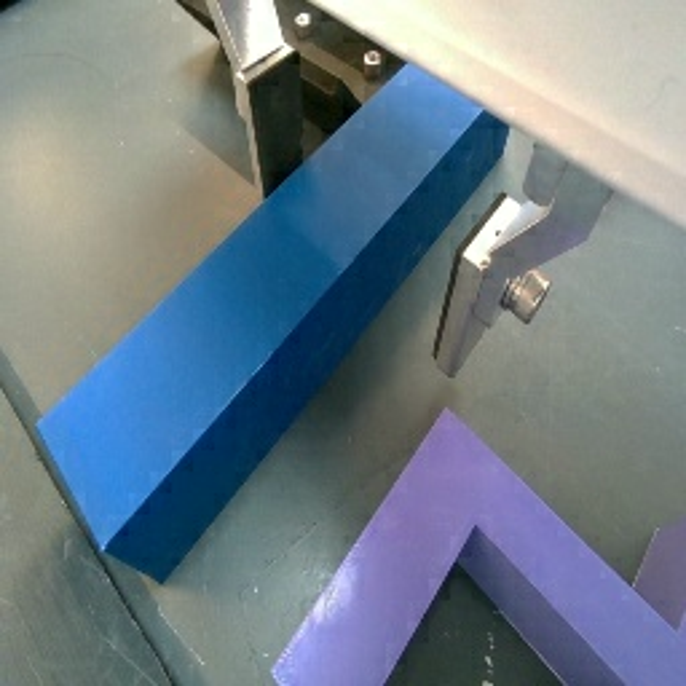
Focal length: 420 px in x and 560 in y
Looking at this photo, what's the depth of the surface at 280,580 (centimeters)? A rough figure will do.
That's 13 cm.
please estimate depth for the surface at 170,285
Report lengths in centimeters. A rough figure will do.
18 cm.
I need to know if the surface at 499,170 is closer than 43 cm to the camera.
Yes
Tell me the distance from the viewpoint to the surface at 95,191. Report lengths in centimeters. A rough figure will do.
The camera is 21 cm from the surface at 95,191.
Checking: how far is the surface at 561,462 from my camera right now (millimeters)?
Close to 139 mm.
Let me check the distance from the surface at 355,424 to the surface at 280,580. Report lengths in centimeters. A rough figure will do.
It comes to 5 cm.
